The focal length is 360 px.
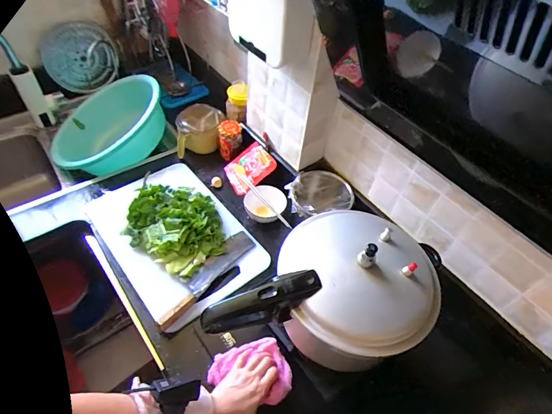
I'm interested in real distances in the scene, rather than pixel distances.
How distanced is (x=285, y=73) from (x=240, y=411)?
0.675m

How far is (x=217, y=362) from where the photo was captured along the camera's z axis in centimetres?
69.5

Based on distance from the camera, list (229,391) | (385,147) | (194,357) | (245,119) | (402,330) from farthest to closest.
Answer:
(245,119) → (385,147) → (194,357) → (229,391) → (402,330)

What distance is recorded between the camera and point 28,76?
40.45 inches

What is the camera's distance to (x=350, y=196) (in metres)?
0.908

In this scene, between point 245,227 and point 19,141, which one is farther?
point 19,141

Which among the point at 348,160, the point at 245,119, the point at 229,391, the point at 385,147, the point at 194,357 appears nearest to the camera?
the point at 229,391

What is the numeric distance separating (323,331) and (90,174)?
0.833 metres

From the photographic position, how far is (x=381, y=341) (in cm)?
53.1

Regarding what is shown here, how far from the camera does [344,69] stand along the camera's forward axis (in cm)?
101.5

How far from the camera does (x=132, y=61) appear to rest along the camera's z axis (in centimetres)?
124.2

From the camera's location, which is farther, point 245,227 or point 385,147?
point 245,227

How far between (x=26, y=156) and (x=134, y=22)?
557 millimetres

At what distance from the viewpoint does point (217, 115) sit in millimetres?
1102

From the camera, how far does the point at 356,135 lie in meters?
0.867

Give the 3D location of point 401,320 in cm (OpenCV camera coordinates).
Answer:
(18.8, 17.0, 54.2)

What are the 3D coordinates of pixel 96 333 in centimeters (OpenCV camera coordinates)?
(-67.0, 47.0, 134.4)

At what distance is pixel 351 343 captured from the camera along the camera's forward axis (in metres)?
0.533

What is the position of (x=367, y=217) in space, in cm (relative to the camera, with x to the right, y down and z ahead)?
(16.7, 1.9, 65.7)

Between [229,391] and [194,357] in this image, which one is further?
[194,357]

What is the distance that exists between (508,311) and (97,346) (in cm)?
135.1

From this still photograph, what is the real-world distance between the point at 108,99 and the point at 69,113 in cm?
12.8

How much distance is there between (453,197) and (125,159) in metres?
0.872
